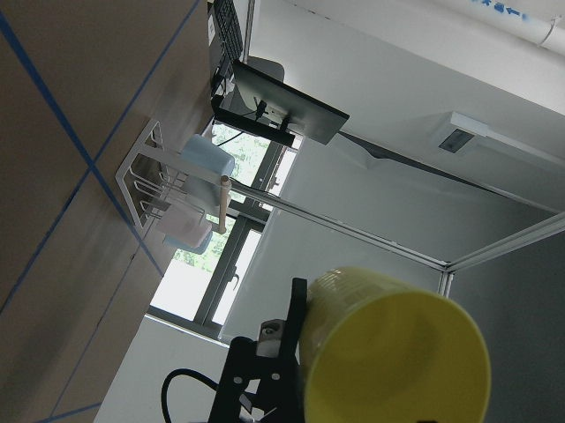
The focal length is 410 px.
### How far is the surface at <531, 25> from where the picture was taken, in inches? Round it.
87 in

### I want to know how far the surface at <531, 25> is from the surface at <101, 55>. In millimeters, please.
2445 mm

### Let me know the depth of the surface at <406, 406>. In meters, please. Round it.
0.24 m

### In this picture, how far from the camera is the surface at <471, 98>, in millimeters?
2361 mm

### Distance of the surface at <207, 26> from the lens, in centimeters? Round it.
82 cm

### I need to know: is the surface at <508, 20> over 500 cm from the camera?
No

